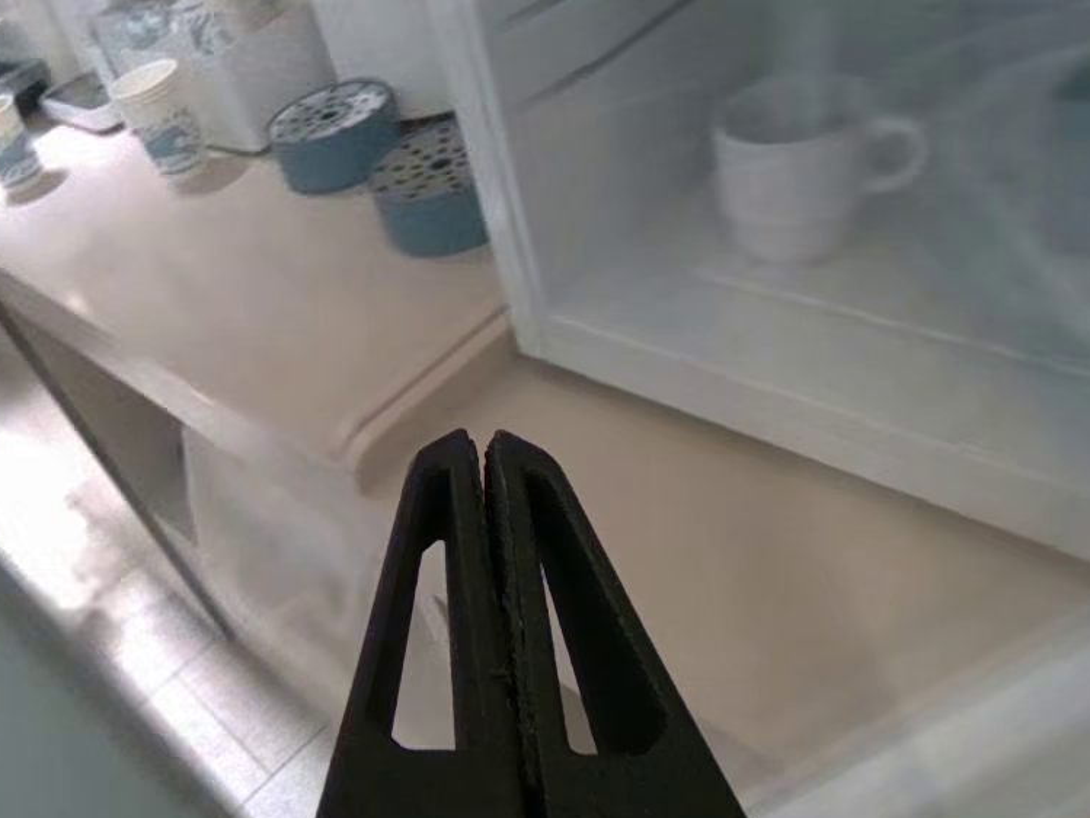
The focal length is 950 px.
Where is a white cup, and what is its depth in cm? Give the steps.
Pixel: (798, 131)
Endpoints: (744, 90), (853, 213)
Size in the image = √((853 − 744)² + (213 − 90)²) = 164 px
True size ≈ 8.8 cm
Depth = focal length × true size ÷ size in the image = 950 × 8.8 ÷ 164 = 51.0 cm
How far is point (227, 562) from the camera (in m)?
1.29
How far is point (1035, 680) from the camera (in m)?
0.37
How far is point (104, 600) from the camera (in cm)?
205.1
